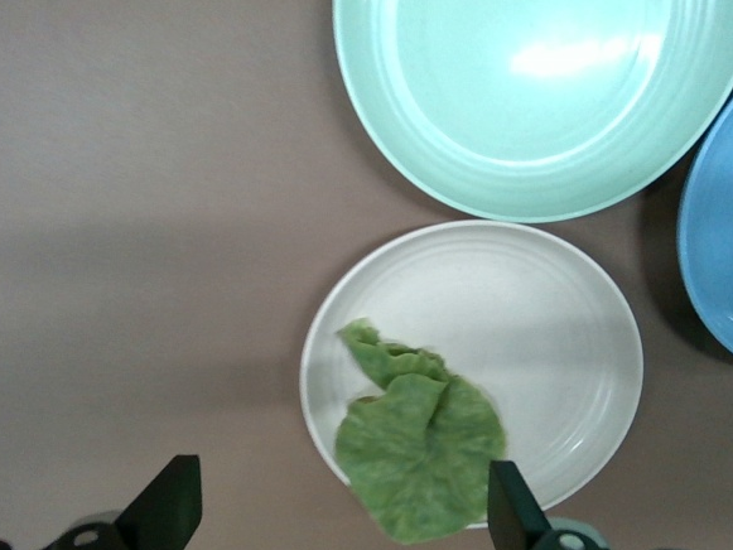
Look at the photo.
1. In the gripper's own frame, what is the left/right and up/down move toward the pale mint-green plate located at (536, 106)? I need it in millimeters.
Right by 95 mm; up by 155 mm.
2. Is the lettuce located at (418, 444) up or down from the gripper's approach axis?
Down.
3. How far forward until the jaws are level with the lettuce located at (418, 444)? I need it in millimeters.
139 mm.
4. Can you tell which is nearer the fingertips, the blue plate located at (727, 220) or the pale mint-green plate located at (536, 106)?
The pale mint-green plate.
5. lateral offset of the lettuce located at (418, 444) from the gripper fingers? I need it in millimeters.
Right by 36 mm.
